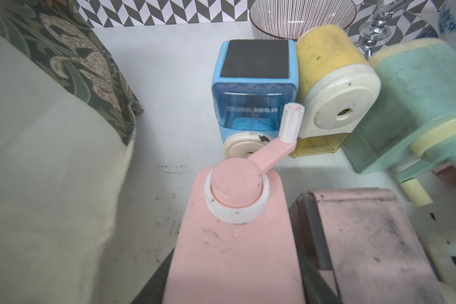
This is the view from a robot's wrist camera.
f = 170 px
(1) Reading the photo as a north-up map, which of the pink pencil sharpener @ <232, 237> or the blue sharpener @ <253, 87> would you reach first when walking in from its southern edge?
Solution: the pink pencil sharpener
(2) Stretching a string straight from the camera to each, which of the pink pencil sharpener @ <232, 237> or the blue sharpener @ <253, 87> needs more string?
Solution: the blue sharpener
(3) With two side-by-side cameras at this spot, which would have the bigger pixel offset between views: the blue sharpener @ <253, 87> or the pink pencil sharpener @ <232, 237>?
Solution: the pink pencil sharpener
(4) Turn the image a quarter turn counterclockwise. Which of the blue sharpener @ <253, 87> or the pink pencil sharpener @ <232, 237> would then be further right?
Solution: the pink pencil sharpener
